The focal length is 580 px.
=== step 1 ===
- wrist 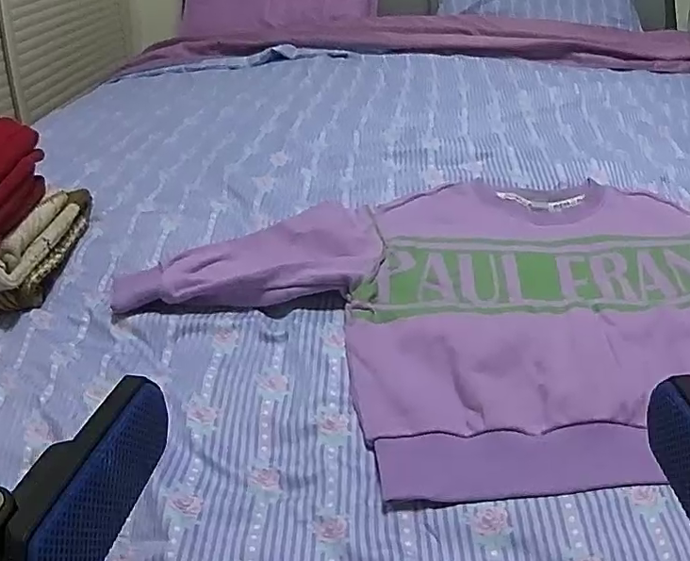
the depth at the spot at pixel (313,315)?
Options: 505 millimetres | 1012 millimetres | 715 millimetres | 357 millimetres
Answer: 505 millimetres
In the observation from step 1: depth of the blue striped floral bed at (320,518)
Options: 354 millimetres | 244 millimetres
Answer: 354 millimetres
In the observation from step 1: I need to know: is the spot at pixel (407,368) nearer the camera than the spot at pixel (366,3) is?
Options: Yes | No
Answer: Yes
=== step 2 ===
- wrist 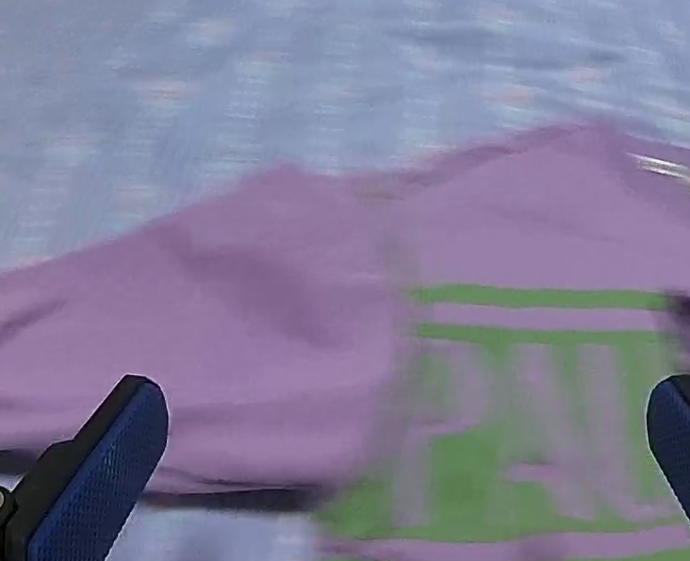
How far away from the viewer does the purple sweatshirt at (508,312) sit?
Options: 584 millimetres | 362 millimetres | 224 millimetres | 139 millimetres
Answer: 224 millimetres
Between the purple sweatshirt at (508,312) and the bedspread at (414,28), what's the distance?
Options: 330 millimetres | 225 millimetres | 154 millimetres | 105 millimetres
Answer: 225 millimetres
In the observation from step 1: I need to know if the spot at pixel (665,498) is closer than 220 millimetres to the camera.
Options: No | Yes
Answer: No
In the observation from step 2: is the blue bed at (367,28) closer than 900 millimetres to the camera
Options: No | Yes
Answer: Yes
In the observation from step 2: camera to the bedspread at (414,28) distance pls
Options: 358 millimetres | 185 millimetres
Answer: 358 millimetres
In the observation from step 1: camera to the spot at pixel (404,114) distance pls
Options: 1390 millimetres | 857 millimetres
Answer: 857 millimetres
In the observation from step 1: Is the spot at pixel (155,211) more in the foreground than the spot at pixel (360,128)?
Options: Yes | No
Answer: Yes
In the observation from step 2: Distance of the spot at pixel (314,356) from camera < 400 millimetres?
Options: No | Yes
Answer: Yes
